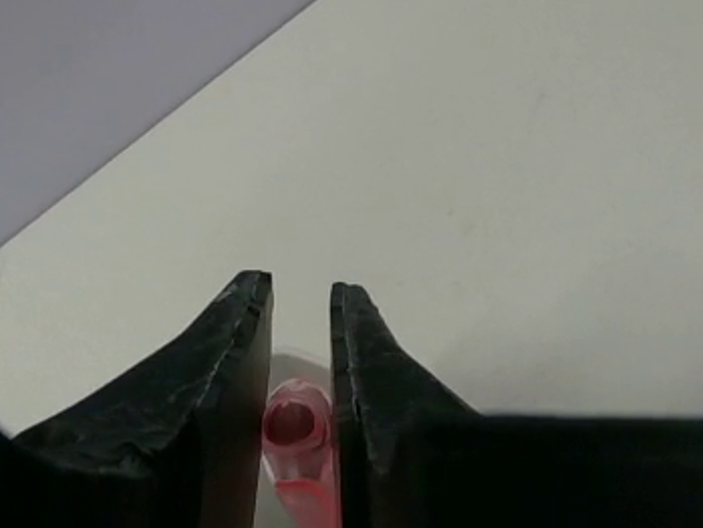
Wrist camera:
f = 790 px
What's the depth to pixel <164, 79>? Round it. Answer: 42 centimetres.
Estimate the camera's range to pixel <196, 61>. Round it. Answer: 42 centimetres.
How far away from the viewer does pixel <206, 363> sit? Round it. Answer: 10 centimetres.
I'd like to know the distance between pixel <589, 140> and pixel <164, 79>. Round it. Answer: 22 centimetres.
